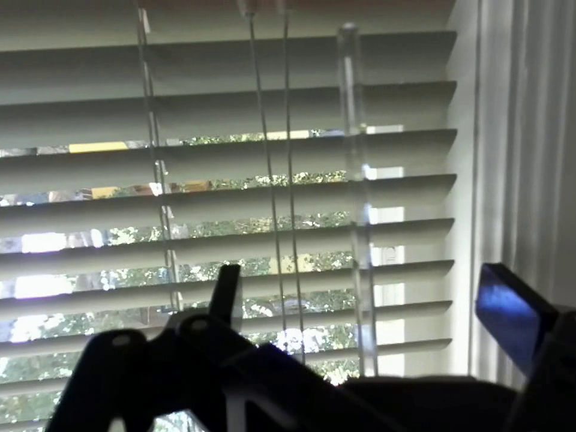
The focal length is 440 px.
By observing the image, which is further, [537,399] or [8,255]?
[8,255]

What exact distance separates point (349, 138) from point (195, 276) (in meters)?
0.10

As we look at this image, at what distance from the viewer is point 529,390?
0.08 meters

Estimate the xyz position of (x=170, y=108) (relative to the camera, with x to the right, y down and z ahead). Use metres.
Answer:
(-0.049, -0.045, 0.183)

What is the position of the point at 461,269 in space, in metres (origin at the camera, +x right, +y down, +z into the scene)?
(0.084, 0.026, 0.214)

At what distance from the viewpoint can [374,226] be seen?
208 mm

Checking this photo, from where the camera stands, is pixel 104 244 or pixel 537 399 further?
pixel 104 244

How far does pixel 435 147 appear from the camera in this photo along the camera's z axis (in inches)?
7.95

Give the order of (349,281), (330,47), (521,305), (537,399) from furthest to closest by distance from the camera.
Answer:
(349,281)
(330,47)
(521,305)
(537,399)

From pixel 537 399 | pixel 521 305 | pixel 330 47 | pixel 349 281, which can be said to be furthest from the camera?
pixel 349 281

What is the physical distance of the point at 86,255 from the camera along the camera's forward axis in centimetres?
19.5

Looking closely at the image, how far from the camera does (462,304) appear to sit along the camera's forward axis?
0.714ft

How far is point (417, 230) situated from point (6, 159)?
0.603 feet

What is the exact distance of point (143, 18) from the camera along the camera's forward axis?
171mm

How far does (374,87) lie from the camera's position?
191 mm

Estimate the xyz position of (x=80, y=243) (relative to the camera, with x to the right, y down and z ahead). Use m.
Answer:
(-0.094, 0.012, 0.199)

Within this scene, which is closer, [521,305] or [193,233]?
[521,305]

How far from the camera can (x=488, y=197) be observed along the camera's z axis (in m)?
0.20

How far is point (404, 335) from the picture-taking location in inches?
8.87

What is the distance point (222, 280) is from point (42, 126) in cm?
10.7

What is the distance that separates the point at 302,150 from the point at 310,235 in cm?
4.0

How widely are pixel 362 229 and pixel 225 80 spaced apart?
3.58 inches

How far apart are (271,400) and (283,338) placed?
0.14 metres
